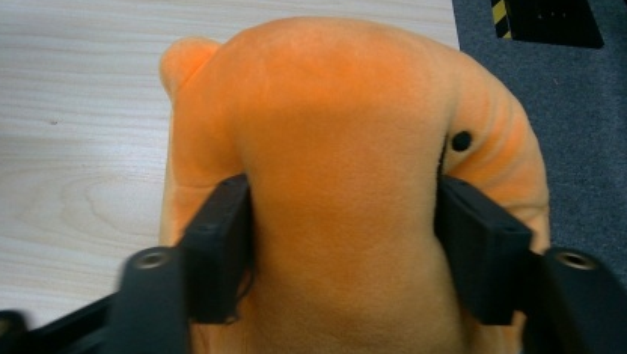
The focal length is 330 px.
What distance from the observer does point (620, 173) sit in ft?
2.985

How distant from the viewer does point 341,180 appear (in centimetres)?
7.4

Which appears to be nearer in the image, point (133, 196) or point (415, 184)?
point (415, 184)

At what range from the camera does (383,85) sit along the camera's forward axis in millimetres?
75

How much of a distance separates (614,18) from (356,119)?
1652mm

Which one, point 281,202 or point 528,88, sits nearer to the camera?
point 281,202

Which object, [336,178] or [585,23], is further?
[585,23]

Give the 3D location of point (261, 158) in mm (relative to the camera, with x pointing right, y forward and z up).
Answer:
(-13, 81, 4)

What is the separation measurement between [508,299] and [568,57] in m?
1.382

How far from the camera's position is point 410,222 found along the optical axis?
0.077 m

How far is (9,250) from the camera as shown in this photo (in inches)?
6.22

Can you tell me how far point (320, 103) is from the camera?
0.076 m

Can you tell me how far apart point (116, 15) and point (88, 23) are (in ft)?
0.065

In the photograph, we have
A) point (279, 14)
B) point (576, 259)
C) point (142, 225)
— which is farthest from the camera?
point (279, 14)

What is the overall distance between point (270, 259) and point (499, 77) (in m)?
1.194

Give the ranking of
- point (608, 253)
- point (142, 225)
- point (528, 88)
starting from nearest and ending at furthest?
point (142, 225), point (608, 253), point (528, 88)

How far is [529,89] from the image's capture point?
1.032 m

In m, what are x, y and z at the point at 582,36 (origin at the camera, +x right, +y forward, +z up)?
(0.924, 1.121, 0.482)

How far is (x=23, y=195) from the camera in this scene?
0.171 meters

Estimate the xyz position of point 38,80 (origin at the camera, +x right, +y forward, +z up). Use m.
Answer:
(-0.174, 0.205, 0.061)

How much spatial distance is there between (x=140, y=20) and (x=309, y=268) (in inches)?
9.44

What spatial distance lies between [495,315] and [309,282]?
0.131 feet

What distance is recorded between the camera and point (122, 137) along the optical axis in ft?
0.618
